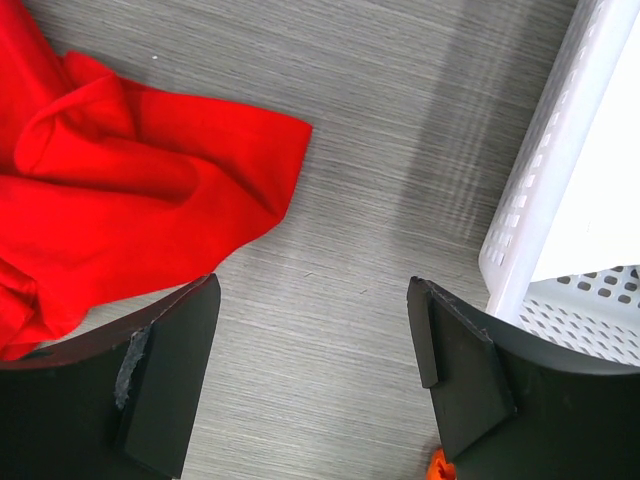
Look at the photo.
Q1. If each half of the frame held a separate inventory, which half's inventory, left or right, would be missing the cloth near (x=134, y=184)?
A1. Right

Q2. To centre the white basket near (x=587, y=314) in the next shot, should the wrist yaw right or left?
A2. Right

